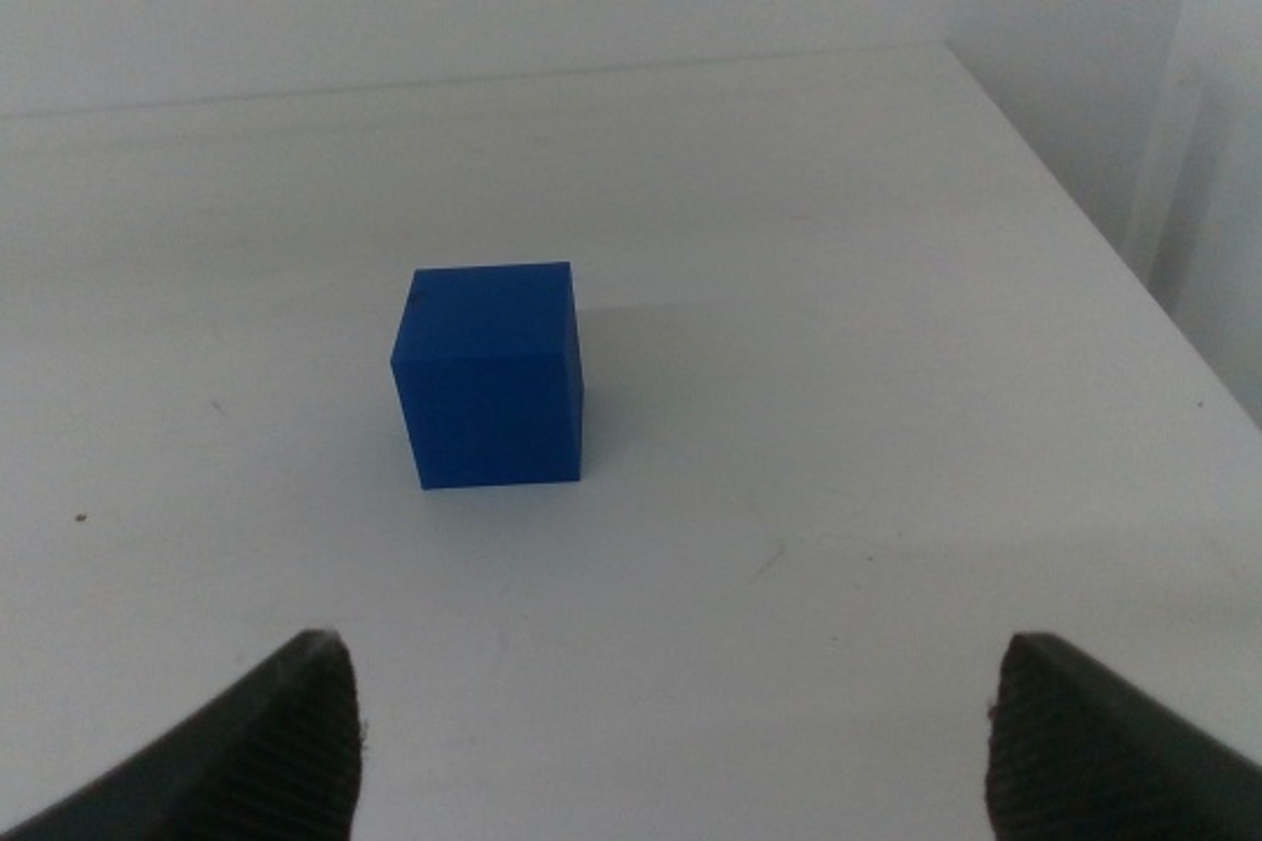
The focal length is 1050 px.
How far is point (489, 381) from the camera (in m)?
0.306
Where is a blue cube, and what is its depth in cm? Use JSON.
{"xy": [489, 381], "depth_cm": 30.6}
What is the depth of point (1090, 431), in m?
0.337
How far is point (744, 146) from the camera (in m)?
0.517
